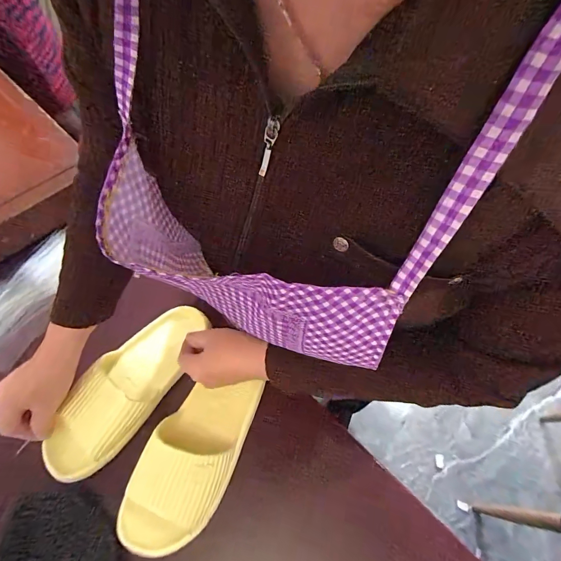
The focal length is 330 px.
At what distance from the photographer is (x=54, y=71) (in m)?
1.063

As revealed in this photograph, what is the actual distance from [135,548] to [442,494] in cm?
105.3

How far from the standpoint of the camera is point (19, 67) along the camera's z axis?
971mm

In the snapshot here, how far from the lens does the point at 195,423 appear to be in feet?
1.401

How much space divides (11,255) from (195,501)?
0.480m

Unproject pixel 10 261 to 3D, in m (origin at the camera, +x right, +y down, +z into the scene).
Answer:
(-0.437, -0.031, 0.541)

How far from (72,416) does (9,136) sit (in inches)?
37.92

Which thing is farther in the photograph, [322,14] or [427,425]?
[427,425]

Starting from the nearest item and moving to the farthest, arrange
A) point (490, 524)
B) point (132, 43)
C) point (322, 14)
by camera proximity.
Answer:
point (322, 14), point (132, 43), point (490, 524)

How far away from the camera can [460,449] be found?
1.124m

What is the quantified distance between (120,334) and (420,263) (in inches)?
17.26

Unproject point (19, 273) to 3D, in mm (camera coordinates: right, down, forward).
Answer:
(-425, -11, 545)

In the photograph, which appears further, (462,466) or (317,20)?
(462,466)

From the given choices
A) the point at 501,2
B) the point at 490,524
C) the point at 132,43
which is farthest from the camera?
the point at 490,524

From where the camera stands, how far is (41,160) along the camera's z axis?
105.4 centimetres

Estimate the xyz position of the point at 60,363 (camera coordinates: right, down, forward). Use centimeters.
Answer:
(-25.9, 9.7, 39.2)

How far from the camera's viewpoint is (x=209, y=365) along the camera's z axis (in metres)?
0.379

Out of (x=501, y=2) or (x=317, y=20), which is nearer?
(x=501, y=2)

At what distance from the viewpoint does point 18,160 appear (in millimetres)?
998

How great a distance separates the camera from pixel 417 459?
3.659 feet

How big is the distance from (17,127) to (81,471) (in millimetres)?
1032

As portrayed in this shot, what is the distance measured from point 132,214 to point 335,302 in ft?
0.499

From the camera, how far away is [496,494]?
1082 millimetres
